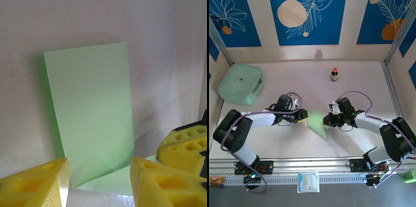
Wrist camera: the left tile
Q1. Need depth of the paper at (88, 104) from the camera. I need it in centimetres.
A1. about 15 cm

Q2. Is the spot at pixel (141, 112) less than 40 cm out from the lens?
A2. yes

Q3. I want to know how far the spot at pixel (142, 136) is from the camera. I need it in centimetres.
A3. about 25 cm

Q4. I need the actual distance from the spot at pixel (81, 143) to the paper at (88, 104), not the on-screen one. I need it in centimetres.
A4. about 3 cm

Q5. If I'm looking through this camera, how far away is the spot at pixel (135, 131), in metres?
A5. about 0.23 m

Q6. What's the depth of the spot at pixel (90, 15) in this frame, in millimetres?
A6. about 134 mm

